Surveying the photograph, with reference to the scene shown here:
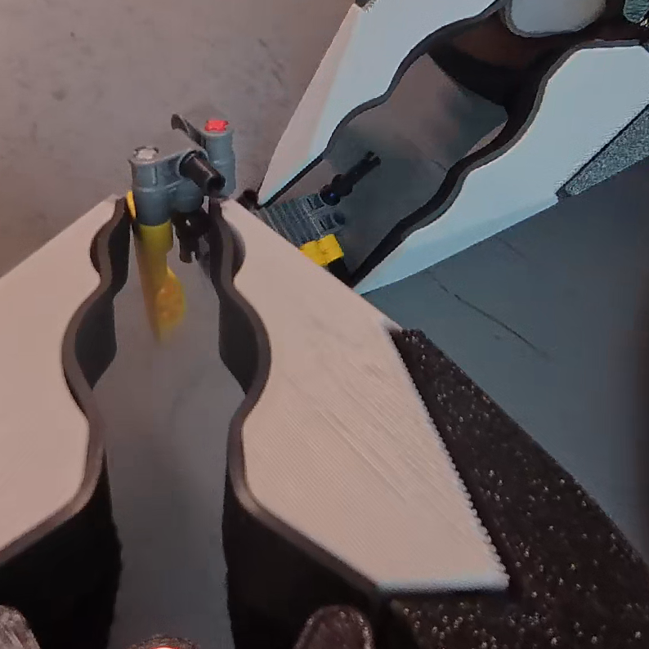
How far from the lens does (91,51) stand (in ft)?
0.653

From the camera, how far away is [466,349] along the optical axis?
0.243 meters

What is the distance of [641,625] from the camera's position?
0.071m

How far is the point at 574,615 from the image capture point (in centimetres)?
7.0

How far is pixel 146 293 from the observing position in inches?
5.87

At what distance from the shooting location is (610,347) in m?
0.286

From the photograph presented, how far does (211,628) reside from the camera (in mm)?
162

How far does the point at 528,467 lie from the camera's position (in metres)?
0.084

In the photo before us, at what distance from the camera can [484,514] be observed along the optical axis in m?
0.078
